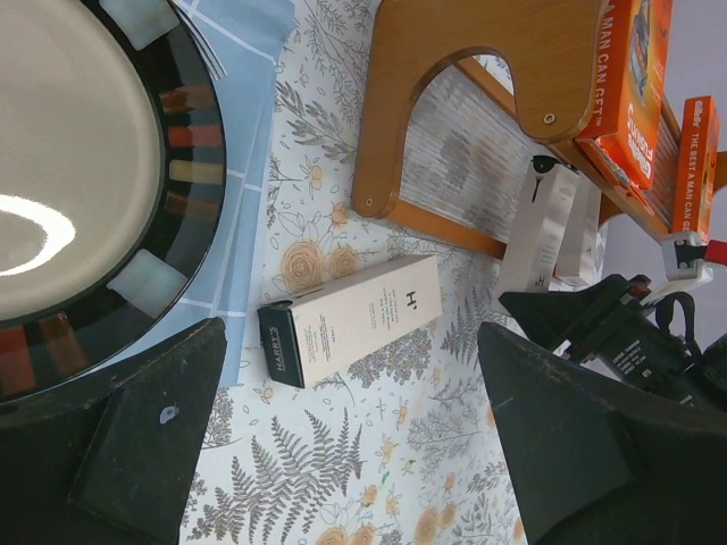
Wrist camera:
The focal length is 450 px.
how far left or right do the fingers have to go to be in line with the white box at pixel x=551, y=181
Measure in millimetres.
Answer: right 208 mm
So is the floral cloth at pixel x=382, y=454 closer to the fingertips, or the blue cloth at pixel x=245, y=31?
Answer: the blue cloth
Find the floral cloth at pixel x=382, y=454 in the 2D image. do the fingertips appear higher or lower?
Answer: higher
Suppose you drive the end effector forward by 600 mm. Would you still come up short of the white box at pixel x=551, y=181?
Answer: no
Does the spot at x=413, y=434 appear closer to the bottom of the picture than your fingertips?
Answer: yes
